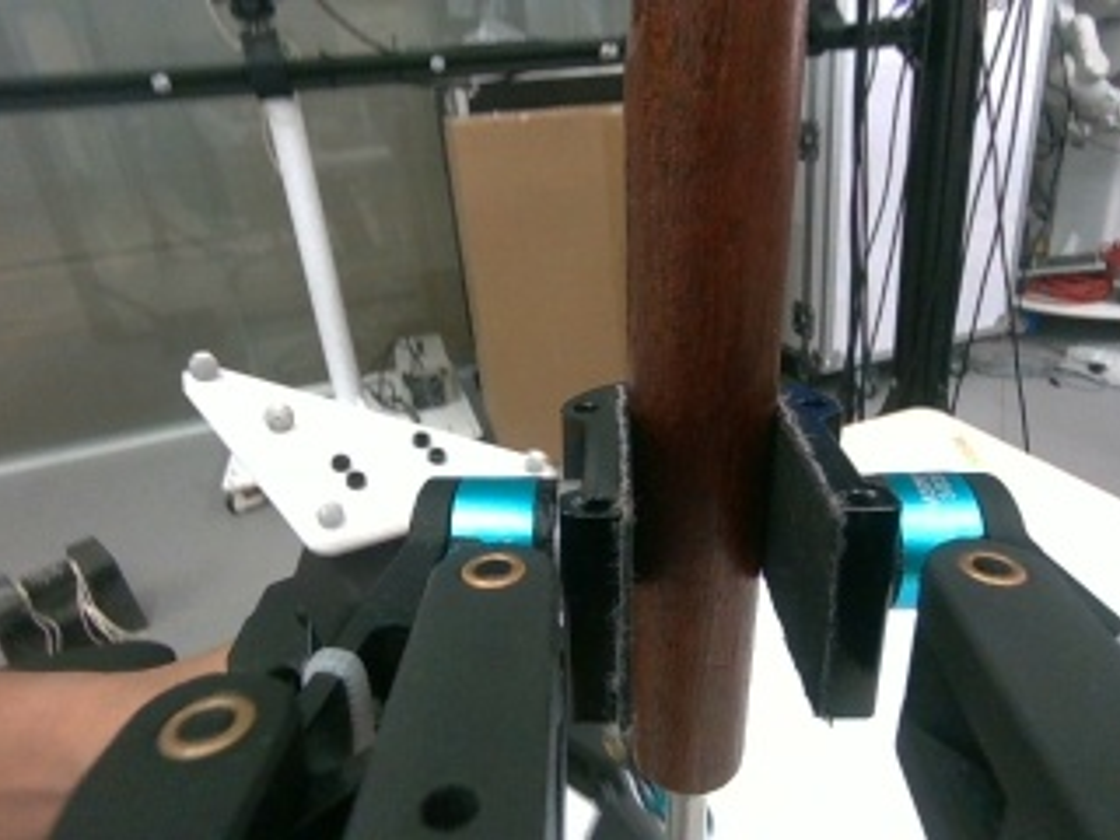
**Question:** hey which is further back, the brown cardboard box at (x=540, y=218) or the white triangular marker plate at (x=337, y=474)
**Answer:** the brown cardboard box

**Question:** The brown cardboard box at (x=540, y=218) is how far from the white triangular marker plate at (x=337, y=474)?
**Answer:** roughly 68.8 inches

